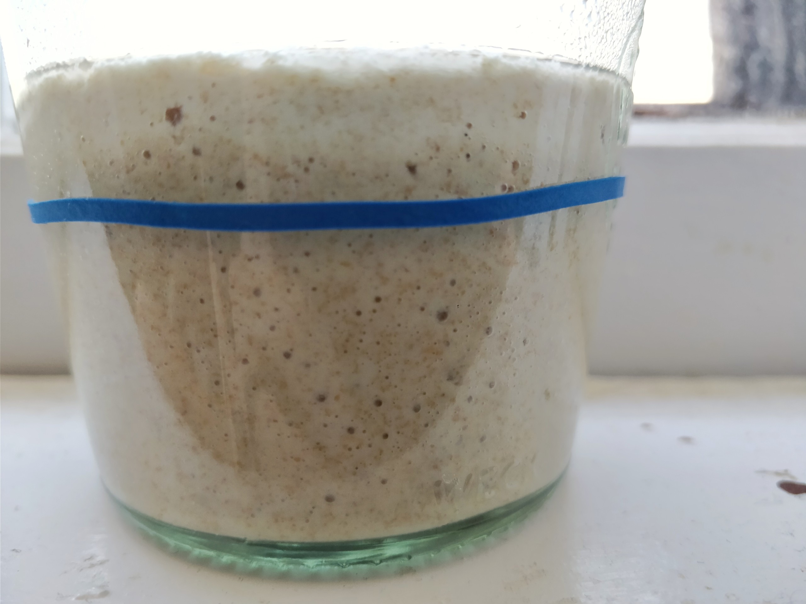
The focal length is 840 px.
the sourdough starter grasp width (centimeters) = 8.4
the sourdough starter distance from lens (centimeters) = 12.6
